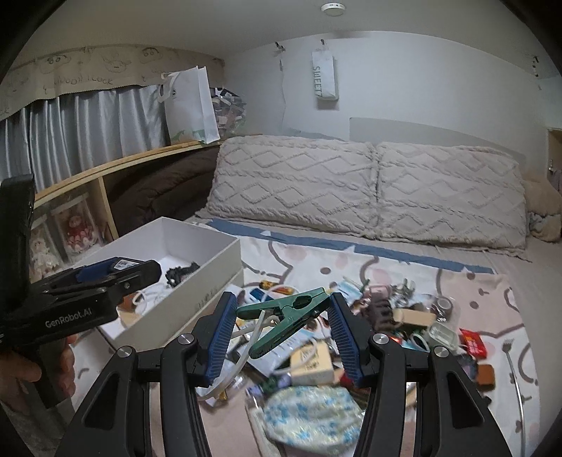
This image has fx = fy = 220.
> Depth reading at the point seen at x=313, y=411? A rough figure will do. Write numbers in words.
eighteen centimetres
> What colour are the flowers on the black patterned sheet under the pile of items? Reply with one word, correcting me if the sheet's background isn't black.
White
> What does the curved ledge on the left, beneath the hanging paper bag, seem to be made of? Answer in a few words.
Light-coloured wood
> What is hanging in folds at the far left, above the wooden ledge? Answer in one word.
Curtain
